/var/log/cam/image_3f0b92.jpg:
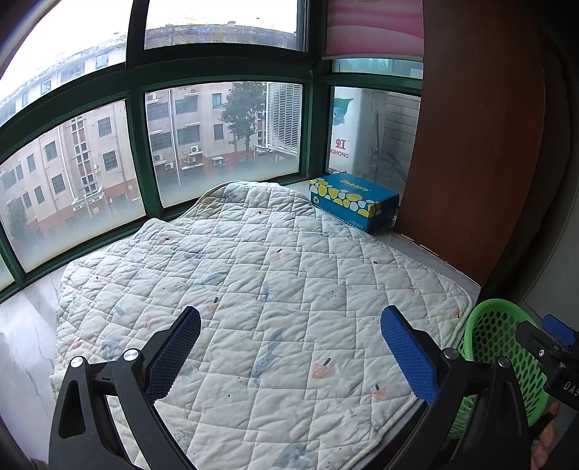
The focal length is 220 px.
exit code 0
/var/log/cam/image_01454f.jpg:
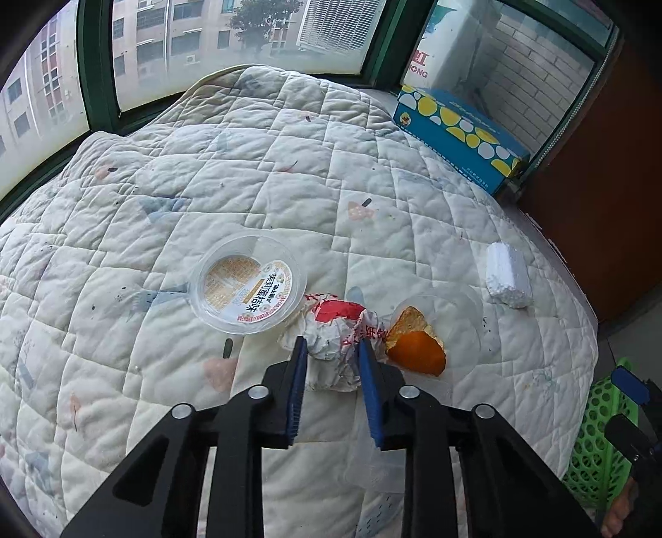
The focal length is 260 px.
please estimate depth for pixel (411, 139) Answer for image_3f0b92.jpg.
About 98.0 centimetres from the camera.

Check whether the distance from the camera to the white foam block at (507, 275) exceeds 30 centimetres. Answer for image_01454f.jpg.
No

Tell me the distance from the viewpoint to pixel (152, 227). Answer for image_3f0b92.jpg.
52.2 centimetres from the camera.

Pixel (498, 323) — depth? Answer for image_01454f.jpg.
The depth is 20.4 centimetres.

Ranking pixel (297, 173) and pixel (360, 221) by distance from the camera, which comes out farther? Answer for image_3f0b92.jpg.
Pixel (297, 173).

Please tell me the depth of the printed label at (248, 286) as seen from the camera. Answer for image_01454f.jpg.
It's 14.9 centimetres away.

